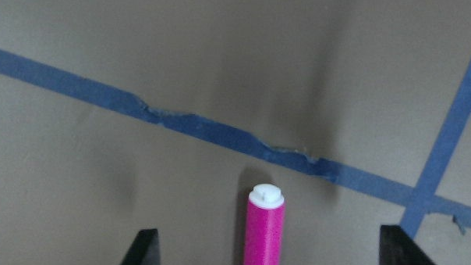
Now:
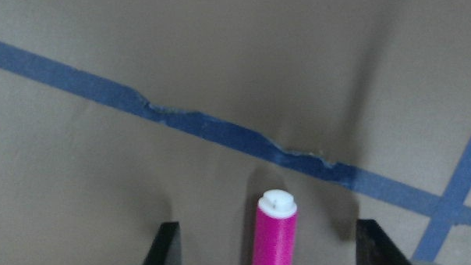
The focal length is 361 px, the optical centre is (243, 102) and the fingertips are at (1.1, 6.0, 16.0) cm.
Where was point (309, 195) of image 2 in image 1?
[295, 188]
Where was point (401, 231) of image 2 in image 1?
[379, 220]
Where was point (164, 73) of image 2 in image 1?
[161, 80]
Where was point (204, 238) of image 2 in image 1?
[199, 230]
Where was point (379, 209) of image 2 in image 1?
[359, 199]
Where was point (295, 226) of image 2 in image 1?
[283, 216]
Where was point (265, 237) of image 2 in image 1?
[256, 227]
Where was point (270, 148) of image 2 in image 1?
[259, 146]
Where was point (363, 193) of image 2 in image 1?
[344, 186]
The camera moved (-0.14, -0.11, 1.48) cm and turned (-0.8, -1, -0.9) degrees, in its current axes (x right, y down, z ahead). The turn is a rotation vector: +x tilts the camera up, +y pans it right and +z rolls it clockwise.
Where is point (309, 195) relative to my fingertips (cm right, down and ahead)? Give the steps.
In image 1: (295, 188)
Lens distortion: small, but the point shifts too little to triangulate reliably
Depth ≈ 15.0 cm
Right of the camera = (x - centre x) · depth / focal length = (309 - 243) · 15.0 / 361 = 2.7 cm
Down from the camera = (y - centre y) · depth / focal length = (195 - 102) · 15.0 / 361 = 3.9 cm
Offset = (right, down, depth) - fingertips = (2.7, 3.9, 15.0) - (1.1, 6.0, 16.0) = (1.6, -2.1, -1.0) cm
Is that point where the fingertips would close? no
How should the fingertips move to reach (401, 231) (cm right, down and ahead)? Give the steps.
In image 1: (379, 220)
Lens distortion: small
With the camera's turn undone = (379, 220) rotated by (0.8, 1, 0.9) degrees = (384, 217)
Shift in x = 384 - 401 = -17 px
Pixels from centre = 384 - 243 = 141 px
Depth = (focal length · move right - pixels from centre · move ahead) / shift = (361 · (-0.14) - 141 · 1.48) / (-17) = (-50.54 - 208.68) / (-17) = -259.22 / (-17) = 15.2 cm
Right of the camera = (x - centre x) · depth / focal length = (401 - 243) · 15.2 / 361 = 6.7 cm
Down from the camera = (y - centre y) · depth / focal length = (231 - 102) · 15.2 / 361 = 5.4 cm
Offset = (right, down, depth) - fingertips = (6.7, 5.4, 15.2) - (1.1, 6.0, 16.0) = (5.6, -0.6, -0.8) cm
Is that point where the fingertips would close? no
